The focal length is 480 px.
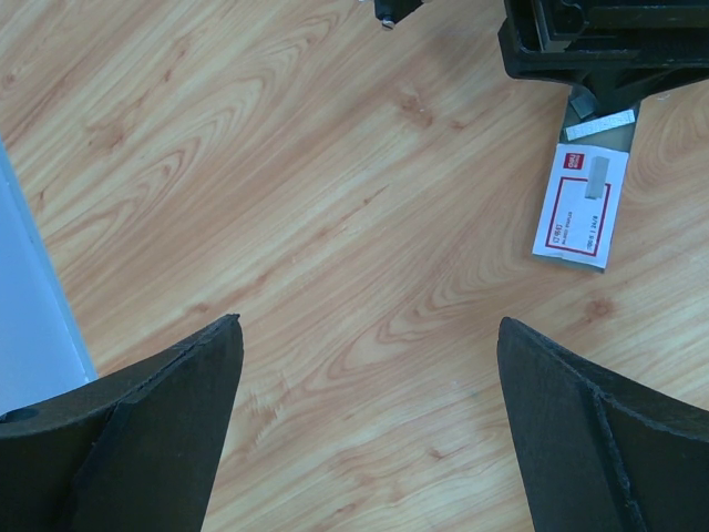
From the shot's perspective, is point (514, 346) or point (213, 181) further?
point (213, 181)

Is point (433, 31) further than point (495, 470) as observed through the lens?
Yes

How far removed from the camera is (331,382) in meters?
0.322

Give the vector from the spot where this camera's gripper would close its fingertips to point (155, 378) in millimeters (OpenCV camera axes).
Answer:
(-43, 3, -55)

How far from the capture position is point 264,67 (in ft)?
1.181

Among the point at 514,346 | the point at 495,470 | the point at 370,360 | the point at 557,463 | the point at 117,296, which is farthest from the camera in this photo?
the point at 117,296

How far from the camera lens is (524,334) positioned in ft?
0.409

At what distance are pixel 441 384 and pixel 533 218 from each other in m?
0.116

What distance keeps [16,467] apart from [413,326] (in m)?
0.263

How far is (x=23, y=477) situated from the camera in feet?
0.183

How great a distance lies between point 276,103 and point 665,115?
0.830ft

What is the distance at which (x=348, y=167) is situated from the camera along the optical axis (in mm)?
330

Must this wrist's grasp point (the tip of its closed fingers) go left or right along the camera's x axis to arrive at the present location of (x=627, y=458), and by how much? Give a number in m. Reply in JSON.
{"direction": "right", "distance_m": 0.039}

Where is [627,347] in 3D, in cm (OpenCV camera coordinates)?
(15.4, 4.6, 26.3)

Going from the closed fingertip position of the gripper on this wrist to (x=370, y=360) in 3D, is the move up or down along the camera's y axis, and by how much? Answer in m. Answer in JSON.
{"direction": "down", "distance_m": 0.043}

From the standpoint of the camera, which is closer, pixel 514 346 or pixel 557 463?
pixel 557 463

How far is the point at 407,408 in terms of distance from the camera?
0.304 metres

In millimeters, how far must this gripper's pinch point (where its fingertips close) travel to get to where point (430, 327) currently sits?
161

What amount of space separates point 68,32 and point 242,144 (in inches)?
8.63

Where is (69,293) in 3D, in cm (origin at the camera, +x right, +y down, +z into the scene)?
(-24.0, 2.3, 41.0)

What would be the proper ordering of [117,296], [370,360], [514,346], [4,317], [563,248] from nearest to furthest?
1. [514,346]
2. [563,248]
3. [370,360]
4. [117,296]
5. [4,317]

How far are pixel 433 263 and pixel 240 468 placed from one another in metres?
0.200

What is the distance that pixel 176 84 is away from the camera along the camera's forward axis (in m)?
0.387

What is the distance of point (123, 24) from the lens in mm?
412

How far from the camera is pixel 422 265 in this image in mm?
307

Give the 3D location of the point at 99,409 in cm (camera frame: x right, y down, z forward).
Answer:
(-4.0, 2.3, 7.7)

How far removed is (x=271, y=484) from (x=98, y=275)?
22.2cm
